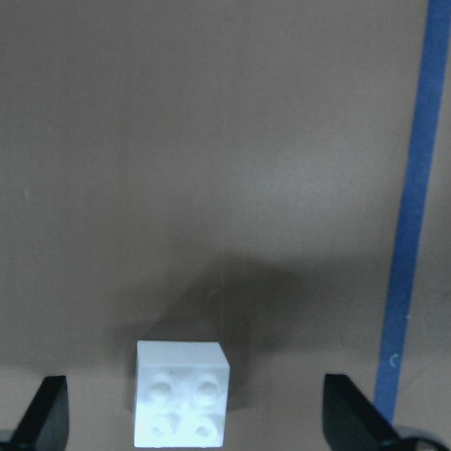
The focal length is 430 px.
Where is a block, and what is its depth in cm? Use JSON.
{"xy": [181, 375], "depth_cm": 14.7}
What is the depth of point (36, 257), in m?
0.154
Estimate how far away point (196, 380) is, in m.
0.147
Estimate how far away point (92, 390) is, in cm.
16.5
